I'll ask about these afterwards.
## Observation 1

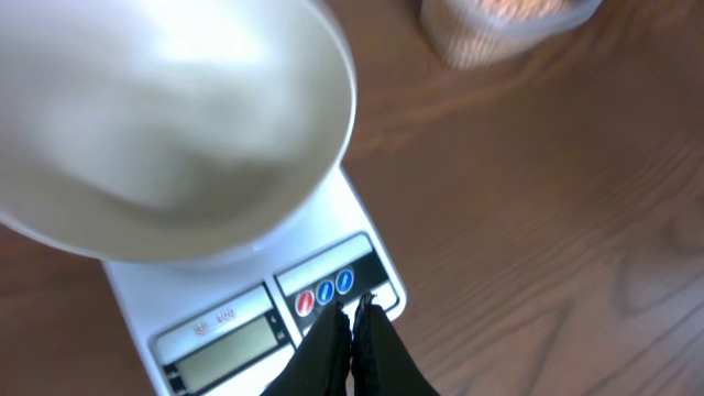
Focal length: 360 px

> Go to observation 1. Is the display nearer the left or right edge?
Left.
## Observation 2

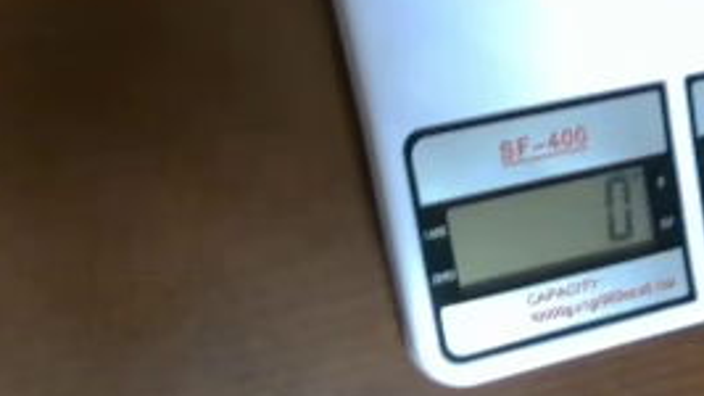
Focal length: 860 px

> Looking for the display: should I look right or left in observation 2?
Right.
